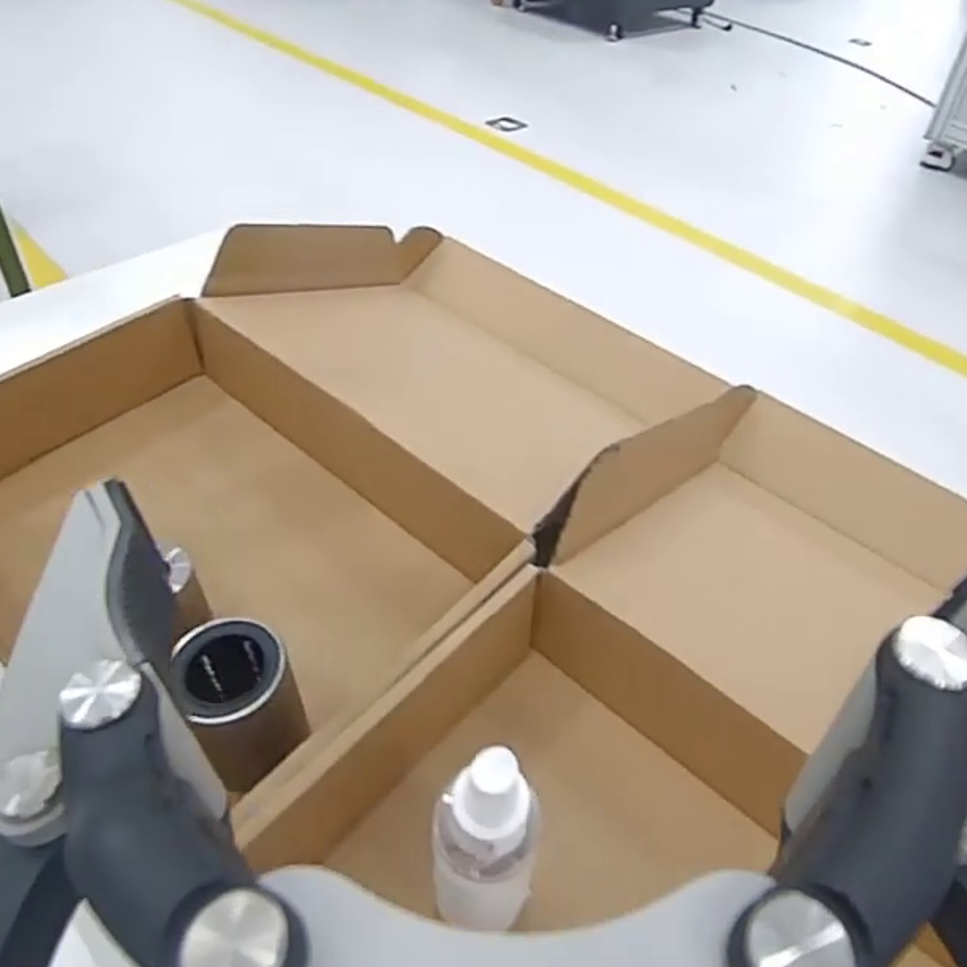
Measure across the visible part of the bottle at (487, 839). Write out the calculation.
True size ≈ 3.7 cm
Edges: (430, 839), (538, 839)
Size in the image = 538 − 430 = 108 px
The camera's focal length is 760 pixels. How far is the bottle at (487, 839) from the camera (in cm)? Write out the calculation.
Depth = focal length × true size ÷ size in the image = 760 × 3.7 ÷ 108 = 26.0 cm
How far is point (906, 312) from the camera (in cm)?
184.1
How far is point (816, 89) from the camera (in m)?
3.07
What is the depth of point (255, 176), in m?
2.16
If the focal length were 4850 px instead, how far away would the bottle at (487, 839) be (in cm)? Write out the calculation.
Depth = focal length × true size ÷ size in the image = 4850 × 3.7 ÷ 108 = 166.2 cm
